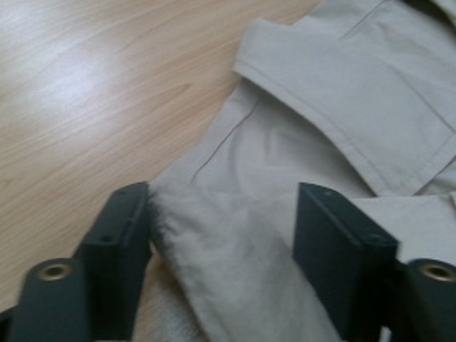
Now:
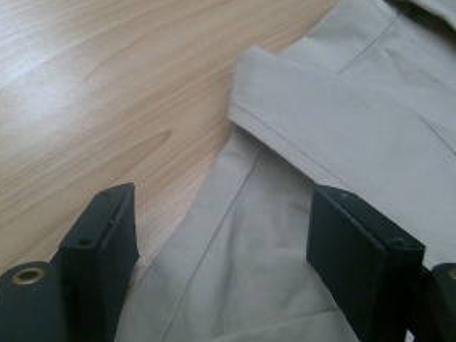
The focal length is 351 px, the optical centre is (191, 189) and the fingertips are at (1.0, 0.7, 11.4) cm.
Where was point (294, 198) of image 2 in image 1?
[283, 130]
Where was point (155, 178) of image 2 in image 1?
[175, 115]
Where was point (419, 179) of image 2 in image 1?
[384, 111]
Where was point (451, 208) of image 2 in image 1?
[411, 134]
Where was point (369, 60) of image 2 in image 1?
[362, 32]
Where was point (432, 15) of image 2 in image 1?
out of view
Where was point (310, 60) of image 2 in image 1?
[310, 32]
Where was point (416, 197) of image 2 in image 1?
[380, 123]
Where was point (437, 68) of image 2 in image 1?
[421, 38]
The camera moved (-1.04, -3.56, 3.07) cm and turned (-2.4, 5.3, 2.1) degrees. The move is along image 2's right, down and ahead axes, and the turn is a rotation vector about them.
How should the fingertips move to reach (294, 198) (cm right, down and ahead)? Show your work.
Same point in image 1: (283, 130)
Lens distortion: small
With the camera's turn undone = (283, 130) rotated by (2.4, -5.3, -2.1) degrees = (247, 113)
Disparity in y = 113 − 198 = -85 px
Pixels from centre = 113 − 189 = -76 px
Depth = (focal length × move down − pixels from centre × move ahead) / disparity = (351 × (-3.56) − (-76) × 3.07) / (-85) = (-1249.56 − (-233.32)) / (-85) = -1016.24 / (-85) = 12.0 cm
Right of the camera = (x − centre x) × depth / focal length = (294 − 191) × 12.0 / 351 = 3.5 cm
Down from the camera = (y − centre y) × depth / focal length = (198 − 189) × 12.0 / 351 = 0.3 cm
Offset = (right, down, depth) − fingertips = (3.5, 0.3, 12.0) − (1.0, 0.7, 11.4) = (2.5, -0.4, 0.6) cm
Between the fingers? maybe
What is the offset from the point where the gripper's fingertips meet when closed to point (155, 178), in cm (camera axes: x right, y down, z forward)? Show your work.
Same point in image 1: (175, 115)
Lens distortion: small
With the camera's turn undone = (175, 115) rotated by (2.4, -5.3, -2.1) degrees = (139, 100)
Disparity in y = 100 − 178 = -78 px
Pixels from centre = 100 − 189 = -89 px
Depth = (focal length × move down − pixels from centre × move ahead) / disparity = (351 × (-3.56) − (-89) × 3.07) / (-78) = (-1249.56 − (-273.23)) / (-78) = -976.33 / (-78) = 12.5 cm
Right of the camera = (x − centre x) × depth / focal length = (155 − 191) × 12.5 / 351 = -1.3 cm
Down from the camera = (y − centre y) × depth / focal length = (178 − 189) × 12.5 / 351 = -0.4 cm
Offset = (right, down, depth) − fingertips = (-1.3, -0.4, 12.5) − (1.0, 0.7, 11.4) = (-2.3, -1.1, 1.1) cm
Between the fingers? maybe
